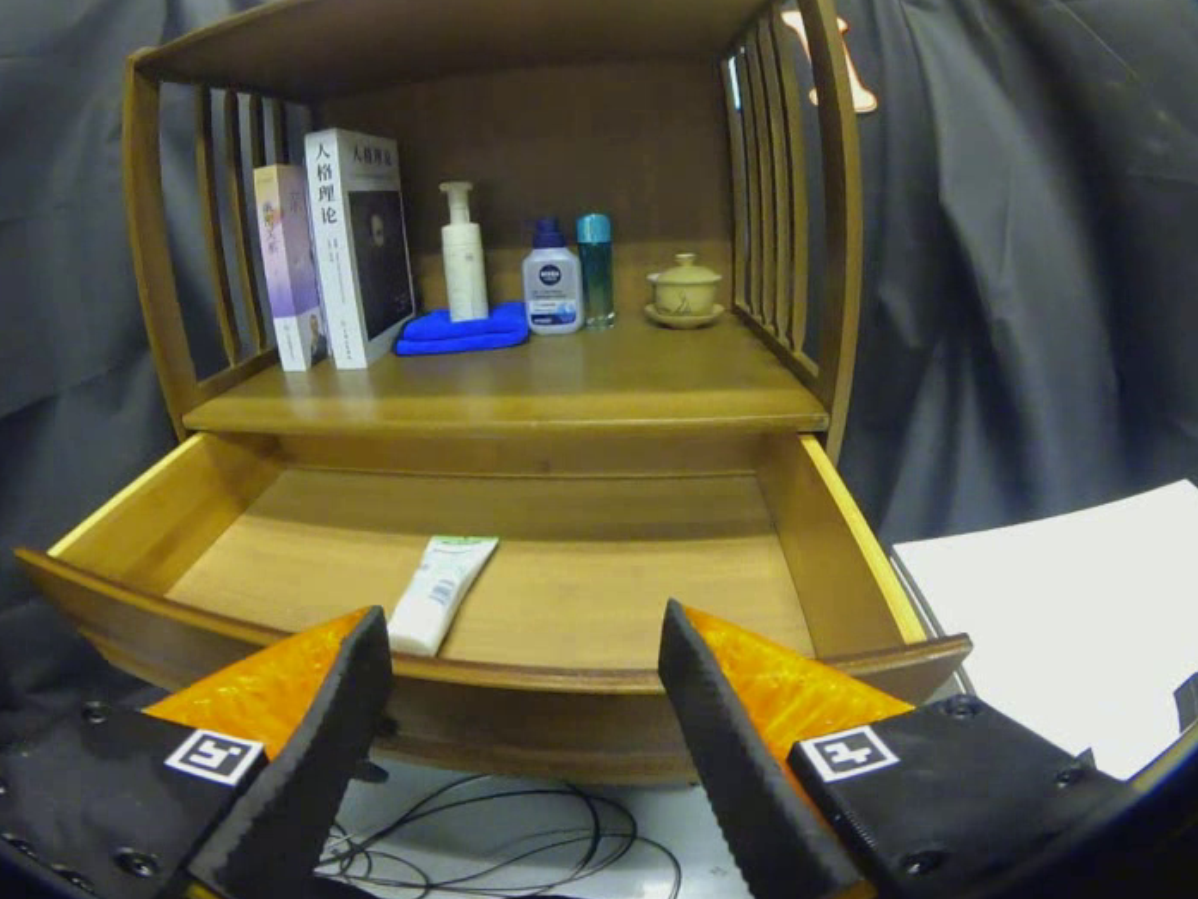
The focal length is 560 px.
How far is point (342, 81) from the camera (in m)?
0.535
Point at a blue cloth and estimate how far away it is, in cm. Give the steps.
Position in the image: (440, 334)
Edges: (401, 336), (526, 322)
Span in pixels = √((526 − 401)² + (336 − 322)²) = 126 px
Physical span ≈ 12.5 cm
Depth = focal length × physical span ÷ span in pixels = 560 × 12.5 ÷ 126 = 55.6 cm
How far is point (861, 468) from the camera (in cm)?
100.6
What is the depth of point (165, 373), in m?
0.407
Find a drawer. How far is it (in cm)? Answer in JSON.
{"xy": [265, 537], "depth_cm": 43.5}
